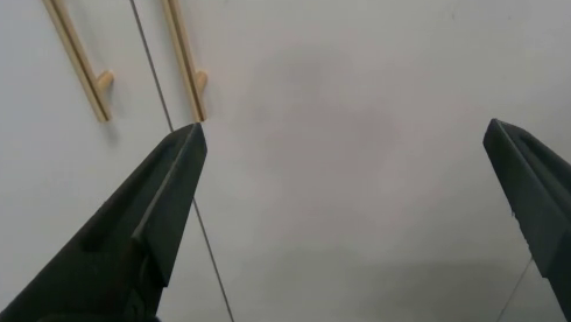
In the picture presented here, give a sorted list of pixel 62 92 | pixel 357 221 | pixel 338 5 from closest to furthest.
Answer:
1. pixel 338 5
2. pixel 62 92
3. pixel 357 221

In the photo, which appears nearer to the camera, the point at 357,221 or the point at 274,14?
the point at 274,14

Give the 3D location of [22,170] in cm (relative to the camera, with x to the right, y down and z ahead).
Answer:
(-25.8, 1.0, 38.9)

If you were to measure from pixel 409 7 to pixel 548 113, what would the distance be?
16.0cm

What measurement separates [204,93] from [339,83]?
109mm

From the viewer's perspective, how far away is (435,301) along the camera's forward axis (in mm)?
521

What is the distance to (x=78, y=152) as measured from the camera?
0.36 meters

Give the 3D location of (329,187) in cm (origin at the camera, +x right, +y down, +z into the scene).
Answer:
(4.4, 2.6, 37.4)

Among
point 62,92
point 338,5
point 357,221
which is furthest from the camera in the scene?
point 357,221

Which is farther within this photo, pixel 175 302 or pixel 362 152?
pixel 175 302

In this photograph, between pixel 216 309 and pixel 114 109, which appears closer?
pixel 114 109

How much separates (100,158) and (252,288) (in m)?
0.27

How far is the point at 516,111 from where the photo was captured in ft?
0.97

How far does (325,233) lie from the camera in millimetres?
426

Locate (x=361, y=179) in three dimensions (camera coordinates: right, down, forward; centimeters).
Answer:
(7.5, 1.8, 36.3)

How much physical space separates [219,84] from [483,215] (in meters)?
0.30

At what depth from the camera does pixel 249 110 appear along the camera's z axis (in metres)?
0.32

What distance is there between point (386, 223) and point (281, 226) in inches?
4.57

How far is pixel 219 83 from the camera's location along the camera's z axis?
0.30 metres

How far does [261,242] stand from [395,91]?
244 mm

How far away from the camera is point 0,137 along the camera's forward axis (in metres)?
0.36

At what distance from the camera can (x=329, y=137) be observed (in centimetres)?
32.9

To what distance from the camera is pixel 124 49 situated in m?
0.29
